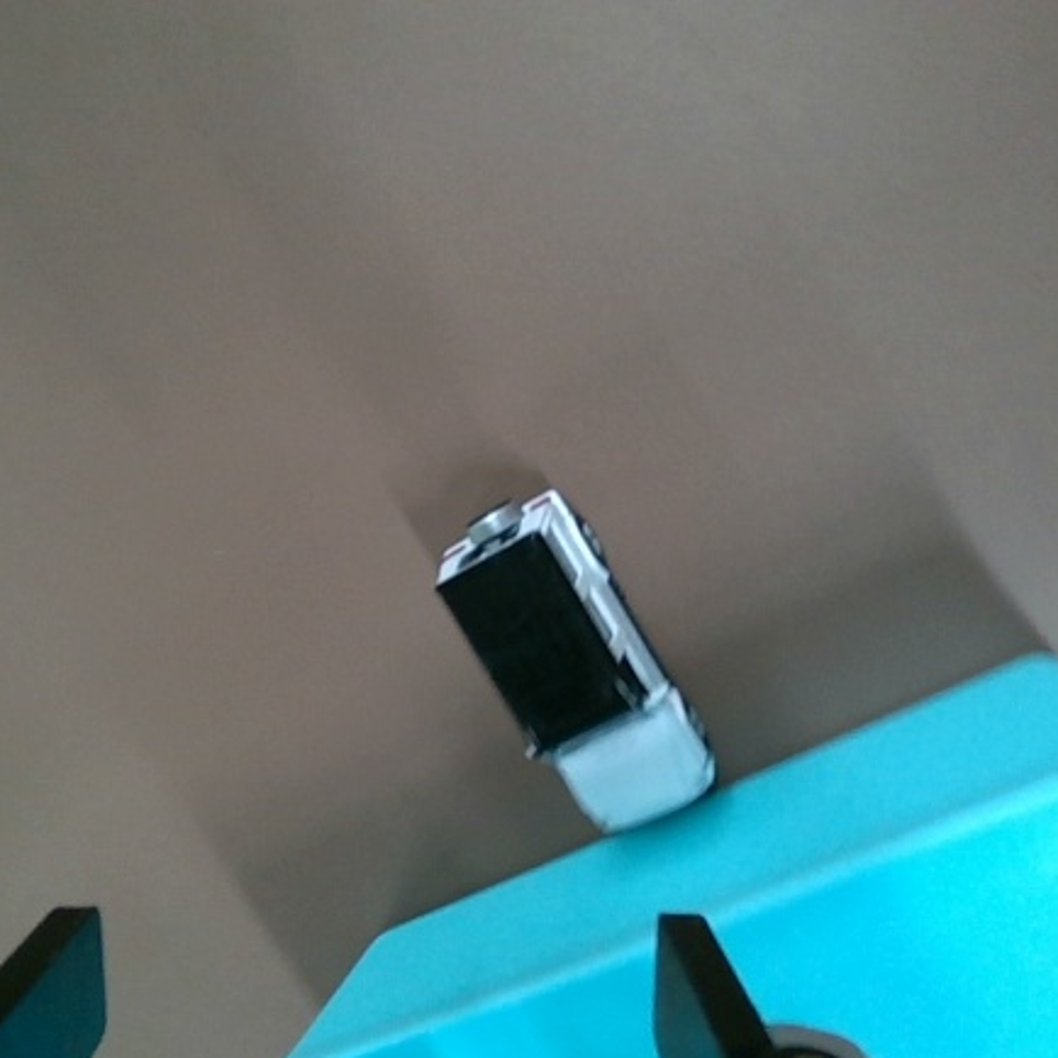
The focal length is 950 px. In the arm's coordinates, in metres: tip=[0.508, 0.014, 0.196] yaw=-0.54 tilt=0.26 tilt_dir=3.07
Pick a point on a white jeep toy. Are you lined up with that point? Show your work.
White jeep toy: at (571, 664)
Going straight down, the gripper lands at: (516, 674)
Error right in the image ≈ 0.017 m
Error up in the image ≈ 0.004 m
Image right, in the arm's axes = (cos(yaw), sin(yaw)) = (cos(-0.54), sin(-0.54)) = (0.858, -0.514)
Image up, in the arm's axes = (-sin(yaw), cos(yaw)) = (0.514, 0.858)
Move = error right * image right + error up * image up = 0.017 * (0.858, -0.514) + 0.004 * (0.514, 0.858) = (0.017, -0.005) m
New position = tip + move = (0.508, 0.014) + (0.017, -0.005) = (0.525, 0.009) m
Distance to move = sqrt(0.017^2 + (-0.005)^2) = 0.018 m
Lined up (within 0.02 m)? 0.018 < 0.02, so yes
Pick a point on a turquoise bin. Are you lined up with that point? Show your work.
Turquoise bin: at (932, 903)
Going straight down, the gripper lands at: (516, 674)
Error right in the image ≈ 0.143 m
Error up in the image ≈ -0.090 m
Image right, in the arm's axes = (cos(yaw), sin(yaw)) = (cos(-0.54), sin(-0.54)) = (0.858, -0.514)
Image up, in the arm's axes = (-sin(yaw), cos(yaw)) = (0.514, 0.858)
Move = error right * image right + error up * image up = 0.143 * (0.858, -0.514) + (-0.090) * (0.514, 0.858) = (0.076, -0.151) m
New position = tip + move = (0.508, 0.014) + (0.076, -0.151) = (0.584, -0.137) m
Distance to move = sqrt(0.076^2 + (-0.151)^2) = 0.169 m
Lined up (within 0.02 m)? 0.169 >= 0.02, so no
